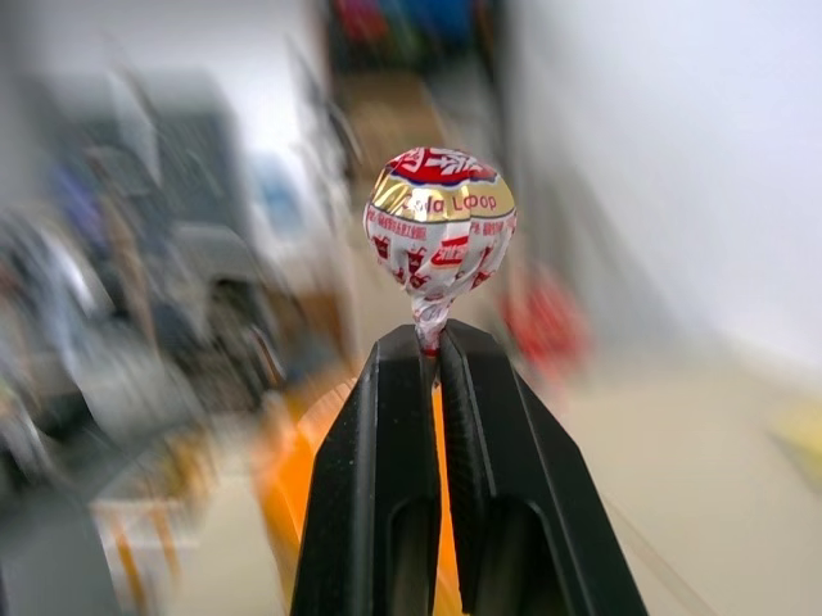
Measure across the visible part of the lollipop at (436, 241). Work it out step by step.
Real size ≈ 2.7 cm
Opposite edges: (372, 192), (486, 280)
Apparent size = sqrt((486 - 372)^2 + (280 - 192)^2) = 144 px
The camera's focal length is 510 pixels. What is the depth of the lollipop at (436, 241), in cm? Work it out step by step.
Depth = focal length * real size / apparent size = 510 * 2.7 / 144 = 9.6 cm
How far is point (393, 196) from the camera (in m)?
0.092
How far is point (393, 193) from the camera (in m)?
0.092
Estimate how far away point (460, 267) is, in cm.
9.1
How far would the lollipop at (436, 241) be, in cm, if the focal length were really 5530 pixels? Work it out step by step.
Depth = focal length * real size / apparent size = 5530 * 2.7 / 144 = 103.7 cm
